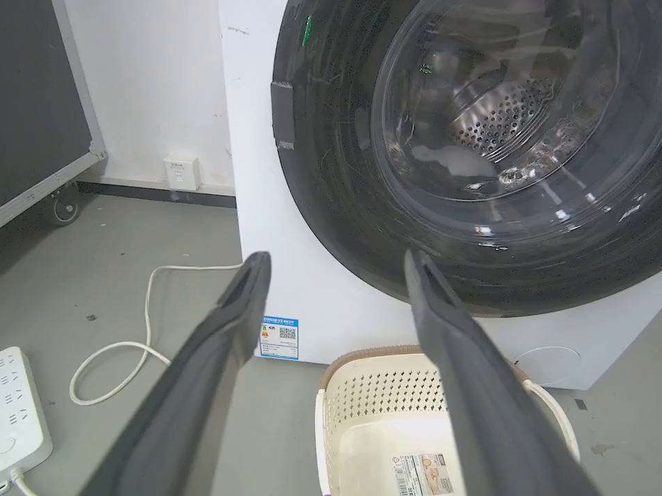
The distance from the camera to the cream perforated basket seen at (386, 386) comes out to 53.2 centimetres.
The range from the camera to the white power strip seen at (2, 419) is 51.3 centimetres.
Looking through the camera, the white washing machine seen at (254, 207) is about 42.9 centimetres away.
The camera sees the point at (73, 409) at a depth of 56.4 centimetres.
